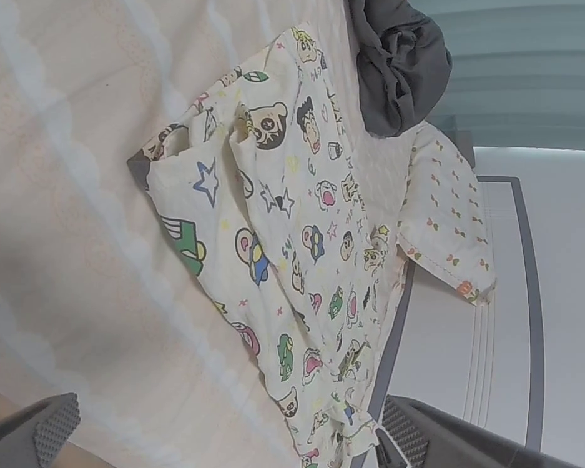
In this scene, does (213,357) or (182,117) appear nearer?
(182,117)

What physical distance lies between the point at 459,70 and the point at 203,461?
1822 mm

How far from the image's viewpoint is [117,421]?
161mm

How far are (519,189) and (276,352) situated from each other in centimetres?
147.9

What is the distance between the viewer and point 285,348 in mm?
311

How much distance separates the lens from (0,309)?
0.341 ft

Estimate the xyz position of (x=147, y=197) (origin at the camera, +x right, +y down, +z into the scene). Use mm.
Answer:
(-82, -21, 170)

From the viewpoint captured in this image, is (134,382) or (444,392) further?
(444,392)

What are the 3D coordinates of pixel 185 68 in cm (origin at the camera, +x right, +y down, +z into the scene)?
(-6.6, -10.9, 18.9)

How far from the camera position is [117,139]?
0.15m

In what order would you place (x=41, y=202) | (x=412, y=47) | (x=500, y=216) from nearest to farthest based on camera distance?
(x=41, y=202), (x=412, y=47), (x=500, y=216)

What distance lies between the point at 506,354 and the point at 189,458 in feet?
3.08

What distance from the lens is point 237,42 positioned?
0.24 metres

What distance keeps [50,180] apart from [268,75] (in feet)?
0.69

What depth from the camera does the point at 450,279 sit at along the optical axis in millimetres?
959

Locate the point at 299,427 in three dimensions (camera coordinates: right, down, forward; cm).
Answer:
(1.6, 23.5, 36.1)

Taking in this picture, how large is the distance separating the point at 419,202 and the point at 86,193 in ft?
3.15

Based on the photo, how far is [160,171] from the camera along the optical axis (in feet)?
0.52

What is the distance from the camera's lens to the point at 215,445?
0.24 m

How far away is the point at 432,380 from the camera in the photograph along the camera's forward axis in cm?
83.8

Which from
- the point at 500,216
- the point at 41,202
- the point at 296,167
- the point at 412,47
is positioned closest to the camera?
the point at 41,202

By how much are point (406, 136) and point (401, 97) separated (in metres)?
0.53

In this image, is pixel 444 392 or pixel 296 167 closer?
pixel 296 167
